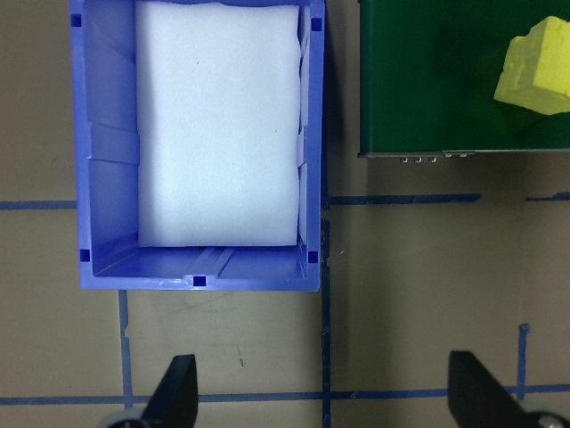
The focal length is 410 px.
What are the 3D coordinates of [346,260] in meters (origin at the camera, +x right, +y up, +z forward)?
(0.067, -0.055, 0.484)

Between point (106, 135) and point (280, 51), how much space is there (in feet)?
0.634

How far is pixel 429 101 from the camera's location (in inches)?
15.70

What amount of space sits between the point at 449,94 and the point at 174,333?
40.3 centimetres

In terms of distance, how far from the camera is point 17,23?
1.501 ft

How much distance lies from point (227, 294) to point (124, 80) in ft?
0.846

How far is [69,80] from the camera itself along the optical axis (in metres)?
0.464

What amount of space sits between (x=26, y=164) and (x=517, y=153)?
1.850 feet

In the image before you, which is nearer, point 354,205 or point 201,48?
point 201,48

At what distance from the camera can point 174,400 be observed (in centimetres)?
11.4

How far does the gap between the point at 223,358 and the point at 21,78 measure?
15.69 inches

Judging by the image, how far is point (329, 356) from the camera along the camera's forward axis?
0.497 metres

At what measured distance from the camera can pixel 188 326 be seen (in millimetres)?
493

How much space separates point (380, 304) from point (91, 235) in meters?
0.323

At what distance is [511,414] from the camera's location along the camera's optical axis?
0.106 metres

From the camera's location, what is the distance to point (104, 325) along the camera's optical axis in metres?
0.494

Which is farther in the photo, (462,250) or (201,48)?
(462,250)

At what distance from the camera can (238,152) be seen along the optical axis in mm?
440

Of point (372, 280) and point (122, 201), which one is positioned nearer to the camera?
point (122, 201)

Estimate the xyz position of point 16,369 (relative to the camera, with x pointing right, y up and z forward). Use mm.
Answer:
(-332, -189, 500)

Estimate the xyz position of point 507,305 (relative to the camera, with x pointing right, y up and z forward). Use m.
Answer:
(0.260, -0.108, 0.489)
